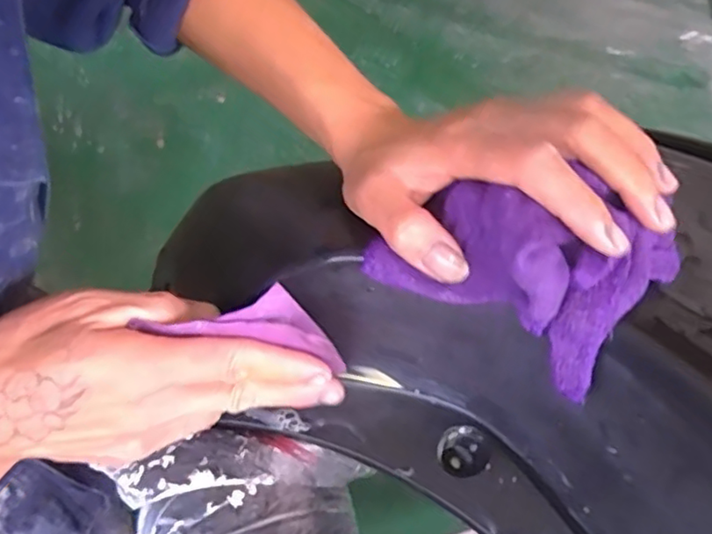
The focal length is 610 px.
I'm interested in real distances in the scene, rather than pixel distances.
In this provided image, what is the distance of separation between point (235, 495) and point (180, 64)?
7.020ft

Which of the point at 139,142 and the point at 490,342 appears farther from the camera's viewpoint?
the point at 139,142

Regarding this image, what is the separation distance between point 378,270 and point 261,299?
0.187 ft

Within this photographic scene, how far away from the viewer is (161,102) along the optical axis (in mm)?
2149

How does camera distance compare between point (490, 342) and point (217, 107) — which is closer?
point (490, 342)

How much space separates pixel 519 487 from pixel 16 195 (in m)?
0.28

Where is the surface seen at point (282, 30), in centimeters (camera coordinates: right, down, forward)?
(-4.4, -14.0, 36.0)

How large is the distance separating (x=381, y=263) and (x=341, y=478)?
14.7 centimetres

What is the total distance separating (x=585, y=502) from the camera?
276mm

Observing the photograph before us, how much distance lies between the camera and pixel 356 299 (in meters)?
0.31

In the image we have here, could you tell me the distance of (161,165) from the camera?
2.00 metres

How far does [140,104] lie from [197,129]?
0.21 metres

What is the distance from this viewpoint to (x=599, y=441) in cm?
26.6

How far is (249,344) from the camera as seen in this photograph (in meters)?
0.29

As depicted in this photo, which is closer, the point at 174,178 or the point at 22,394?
the point at 22,394

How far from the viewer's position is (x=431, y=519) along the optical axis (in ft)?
3.75

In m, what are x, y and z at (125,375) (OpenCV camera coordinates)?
(-0.102, 0.048, 0.271)

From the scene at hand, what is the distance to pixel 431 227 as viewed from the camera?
267 mm

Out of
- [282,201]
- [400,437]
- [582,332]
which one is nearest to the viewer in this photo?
[582,332]

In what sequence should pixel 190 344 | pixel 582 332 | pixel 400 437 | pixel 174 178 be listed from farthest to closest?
pixel 174 178 → pixel 400 437 → pixel 190 344 → pixel 582 332

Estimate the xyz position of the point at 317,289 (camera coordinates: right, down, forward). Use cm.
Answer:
(-2.0, 1.1, 30.8)

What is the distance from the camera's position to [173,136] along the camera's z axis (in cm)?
210.0

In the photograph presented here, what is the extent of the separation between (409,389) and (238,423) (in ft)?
0.33
